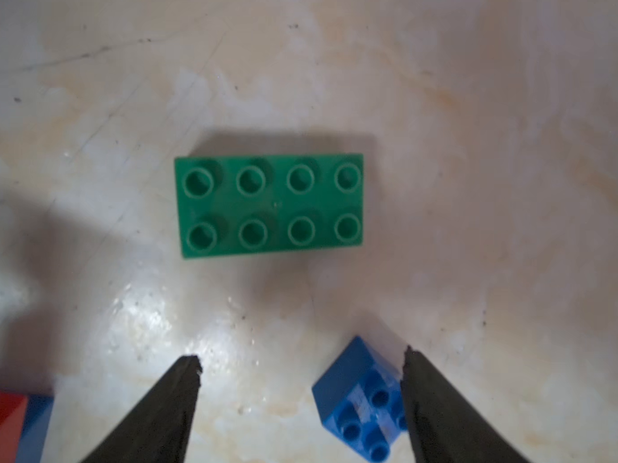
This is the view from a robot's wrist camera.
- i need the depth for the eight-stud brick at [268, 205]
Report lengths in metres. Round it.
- around 0.10 meters
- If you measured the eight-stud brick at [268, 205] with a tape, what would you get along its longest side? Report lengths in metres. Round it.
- around 0.06 meters
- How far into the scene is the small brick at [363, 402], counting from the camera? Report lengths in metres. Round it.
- around 0.12 meters
